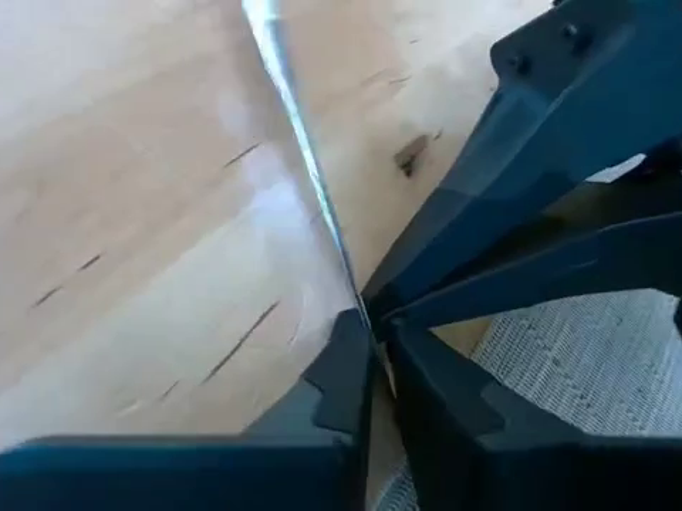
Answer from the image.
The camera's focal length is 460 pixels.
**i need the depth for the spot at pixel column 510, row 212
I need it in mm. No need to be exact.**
83 millimeters

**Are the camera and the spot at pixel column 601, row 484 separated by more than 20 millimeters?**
yes

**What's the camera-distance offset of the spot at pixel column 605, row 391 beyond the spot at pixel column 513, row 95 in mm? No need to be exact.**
37 millimeters

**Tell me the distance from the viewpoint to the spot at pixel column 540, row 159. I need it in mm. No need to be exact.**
76 millimeters

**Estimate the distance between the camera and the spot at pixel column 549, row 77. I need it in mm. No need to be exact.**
77 millimeters

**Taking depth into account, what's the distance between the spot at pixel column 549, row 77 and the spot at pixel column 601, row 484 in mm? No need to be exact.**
65 millimeters

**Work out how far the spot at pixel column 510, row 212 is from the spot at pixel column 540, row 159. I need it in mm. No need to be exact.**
11 millimeters

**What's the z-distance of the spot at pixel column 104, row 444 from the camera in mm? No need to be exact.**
34 millimeters

